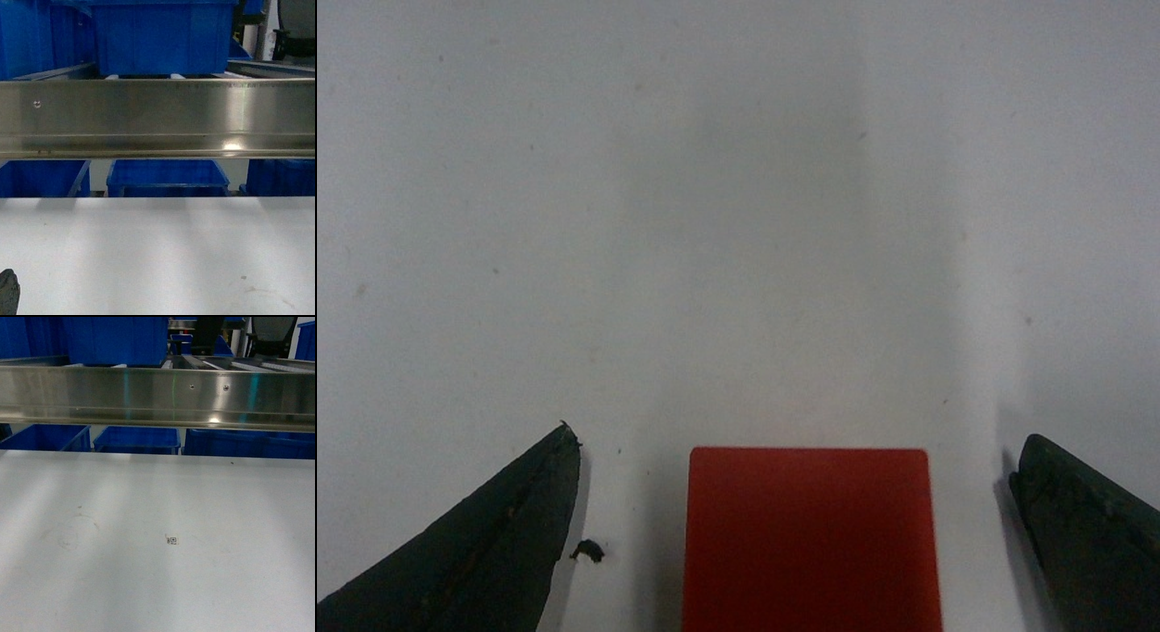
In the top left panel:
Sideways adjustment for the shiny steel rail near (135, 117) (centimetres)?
Left 1.7 centimetres.
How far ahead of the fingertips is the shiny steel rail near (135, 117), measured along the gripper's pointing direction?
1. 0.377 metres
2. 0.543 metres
1
